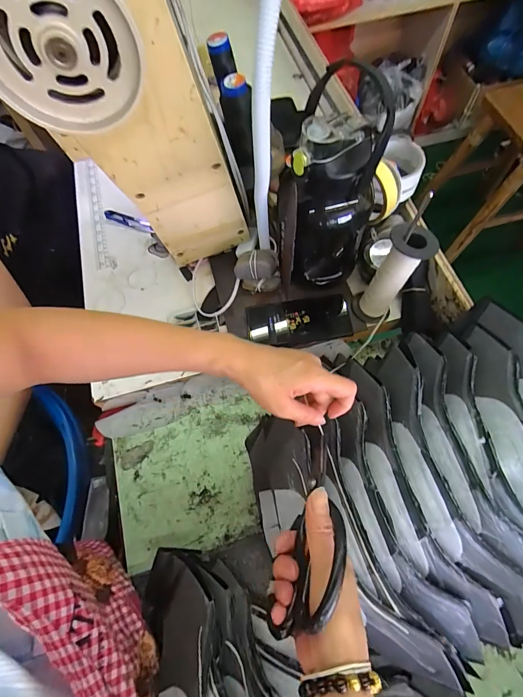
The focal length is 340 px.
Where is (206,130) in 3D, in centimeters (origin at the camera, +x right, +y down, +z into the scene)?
(-5.9, -23.3, 36.9)

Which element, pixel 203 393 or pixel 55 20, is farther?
pixel 203 393

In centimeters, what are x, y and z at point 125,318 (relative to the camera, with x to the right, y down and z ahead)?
(-12.9, -2.8, 32.9)

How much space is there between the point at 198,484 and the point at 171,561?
100mm

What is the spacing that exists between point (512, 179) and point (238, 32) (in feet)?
3.43

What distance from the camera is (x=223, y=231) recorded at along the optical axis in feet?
1.75

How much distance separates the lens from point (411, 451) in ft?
1.16

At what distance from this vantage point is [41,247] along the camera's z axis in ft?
2.28

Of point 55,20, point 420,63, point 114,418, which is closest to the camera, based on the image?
point 55,20

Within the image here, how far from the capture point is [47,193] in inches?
27.61

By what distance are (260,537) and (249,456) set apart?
0.338ft

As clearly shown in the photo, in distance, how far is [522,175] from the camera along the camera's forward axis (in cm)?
114.5

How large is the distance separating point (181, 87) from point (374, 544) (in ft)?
1.54

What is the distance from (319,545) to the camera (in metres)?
0.27

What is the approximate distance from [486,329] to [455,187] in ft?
5.89

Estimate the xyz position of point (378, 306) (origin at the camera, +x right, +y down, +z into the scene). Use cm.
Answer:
(17.4, -6.3, 51.2)

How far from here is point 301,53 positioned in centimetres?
83.2

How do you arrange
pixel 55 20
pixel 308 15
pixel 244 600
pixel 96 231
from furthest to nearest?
1. pixel 308 15
2. pixel 96 231
3. pixel 244 600
4. pixel 55 20

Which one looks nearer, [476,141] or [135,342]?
[135,342]

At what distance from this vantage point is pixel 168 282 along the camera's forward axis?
59.2 cm

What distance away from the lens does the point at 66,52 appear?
24.5 cm

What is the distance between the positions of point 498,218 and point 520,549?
1395 mm

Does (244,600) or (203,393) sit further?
(203,393)
